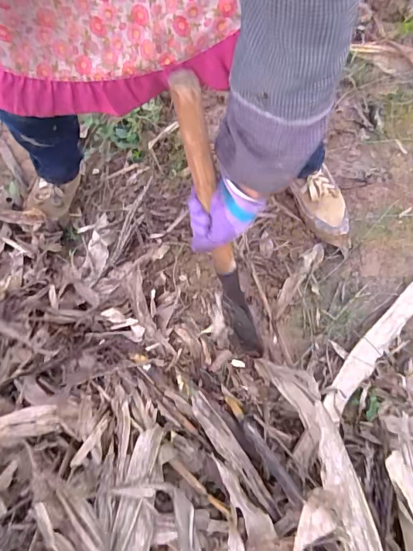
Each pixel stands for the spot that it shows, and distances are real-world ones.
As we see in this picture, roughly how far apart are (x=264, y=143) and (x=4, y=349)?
25.84 inches

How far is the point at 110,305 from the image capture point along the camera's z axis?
92.2 cm

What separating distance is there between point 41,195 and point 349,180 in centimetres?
71.9

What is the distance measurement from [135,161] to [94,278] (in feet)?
1.015

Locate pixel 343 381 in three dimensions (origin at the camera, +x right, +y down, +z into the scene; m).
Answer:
(0.273, 0.213, 0.864)

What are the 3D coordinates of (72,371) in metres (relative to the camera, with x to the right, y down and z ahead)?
(-0.253, 0.182, 0.815)

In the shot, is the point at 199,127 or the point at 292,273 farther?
the point at 292,273

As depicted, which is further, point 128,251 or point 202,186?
point 128,251

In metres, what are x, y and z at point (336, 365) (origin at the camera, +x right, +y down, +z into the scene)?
(0.264, 0.184, 0.881)

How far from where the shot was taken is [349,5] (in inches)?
14.03

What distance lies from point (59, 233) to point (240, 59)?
0.711 metres

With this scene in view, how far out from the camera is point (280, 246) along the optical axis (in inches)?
37.08

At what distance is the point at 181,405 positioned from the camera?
0.788 metres

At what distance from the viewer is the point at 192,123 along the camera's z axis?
1.456 ft

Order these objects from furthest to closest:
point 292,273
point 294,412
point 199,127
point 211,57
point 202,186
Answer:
1. point 292,273
2. point 294,412
3. point 211,57
4. point 202,186
5. point 199,127

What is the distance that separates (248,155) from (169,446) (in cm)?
55.1

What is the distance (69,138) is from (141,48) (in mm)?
330

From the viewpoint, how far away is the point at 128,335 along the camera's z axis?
857mm

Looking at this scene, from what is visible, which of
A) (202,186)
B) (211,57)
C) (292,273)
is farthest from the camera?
(292,273)

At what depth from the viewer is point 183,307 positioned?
2.839 feet

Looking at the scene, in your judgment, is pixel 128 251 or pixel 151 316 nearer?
pixel 151 316

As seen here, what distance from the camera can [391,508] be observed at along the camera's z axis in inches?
27.27

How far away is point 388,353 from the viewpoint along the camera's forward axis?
2.946 feet
